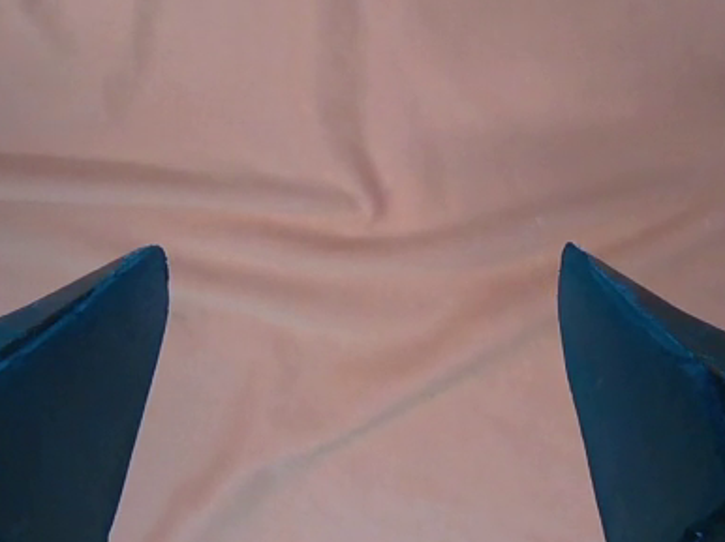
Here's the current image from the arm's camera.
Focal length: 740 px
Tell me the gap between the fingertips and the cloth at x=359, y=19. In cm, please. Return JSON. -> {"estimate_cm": 11.5}
